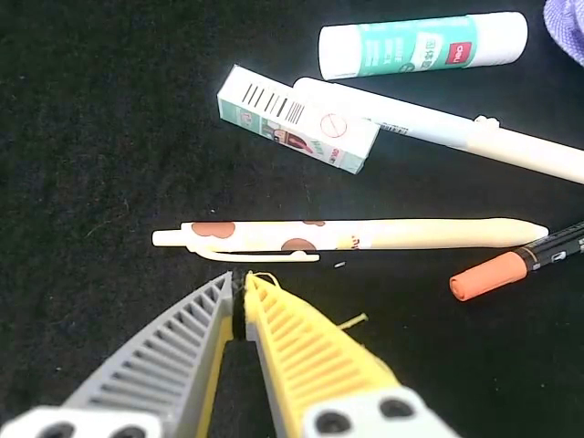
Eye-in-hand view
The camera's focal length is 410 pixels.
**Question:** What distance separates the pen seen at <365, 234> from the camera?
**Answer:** about 0.155 meters

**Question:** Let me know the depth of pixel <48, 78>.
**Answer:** about 0.178 meters

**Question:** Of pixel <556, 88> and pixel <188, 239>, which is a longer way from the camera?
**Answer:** pixel <556, 88>

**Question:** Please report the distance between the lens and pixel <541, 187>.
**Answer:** about 0.170 meters

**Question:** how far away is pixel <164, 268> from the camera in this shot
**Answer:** about 0.157 meters

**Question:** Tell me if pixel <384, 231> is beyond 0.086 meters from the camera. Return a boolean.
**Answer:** true

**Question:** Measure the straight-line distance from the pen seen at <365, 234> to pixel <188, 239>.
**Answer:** about 0.066 meters

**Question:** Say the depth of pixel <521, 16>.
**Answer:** about 0.174 meters

